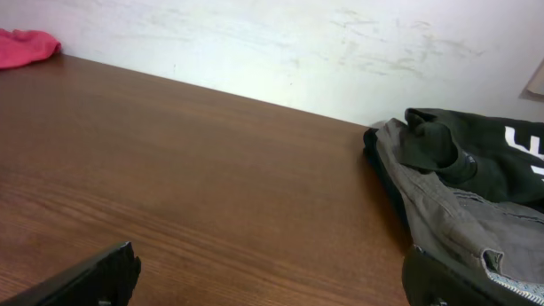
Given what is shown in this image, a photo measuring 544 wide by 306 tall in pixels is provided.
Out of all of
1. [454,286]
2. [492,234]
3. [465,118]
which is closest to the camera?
[454,286]

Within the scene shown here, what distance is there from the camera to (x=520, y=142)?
41.1 cm

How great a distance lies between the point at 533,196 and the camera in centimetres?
32.3

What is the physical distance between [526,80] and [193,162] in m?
0.586

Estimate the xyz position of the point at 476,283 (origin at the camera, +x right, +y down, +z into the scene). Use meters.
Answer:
(0.047, 0.030, 0.065)

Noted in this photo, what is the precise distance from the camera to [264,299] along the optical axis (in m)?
0.258

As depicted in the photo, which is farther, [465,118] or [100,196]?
[465,118]

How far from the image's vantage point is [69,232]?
0.924 ft

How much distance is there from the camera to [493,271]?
249 millimetres

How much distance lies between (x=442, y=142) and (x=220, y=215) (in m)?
0.285

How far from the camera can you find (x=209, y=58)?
0.611m

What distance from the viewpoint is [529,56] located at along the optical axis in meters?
0.487

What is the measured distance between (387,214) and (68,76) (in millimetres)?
651

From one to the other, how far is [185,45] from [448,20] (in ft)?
1.636

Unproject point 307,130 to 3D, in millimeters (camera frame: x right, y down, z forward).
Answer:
(68, -42, 552)

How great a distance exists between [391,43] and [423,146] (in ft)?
0.824

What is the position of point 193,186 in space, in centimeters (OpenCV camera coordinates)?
(-10.0, 4.3, 36.9)

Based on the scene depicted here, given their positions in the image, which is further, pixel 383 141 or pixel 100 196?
pixel 383 141

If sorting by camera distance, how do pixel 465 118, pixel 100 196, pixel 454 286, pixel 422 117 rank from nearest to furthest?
pixel 454 286 < pixel 100 196 < pixel 422 117 < pixel 465 118

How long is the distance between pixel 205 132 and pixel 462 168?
371mm

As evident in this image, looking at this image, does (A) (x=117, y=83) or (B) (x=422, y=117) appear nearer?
(B) (x=422, y=117)

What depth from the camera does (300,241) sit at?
1.052 feet

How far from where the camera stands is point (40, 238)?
0.272 metres
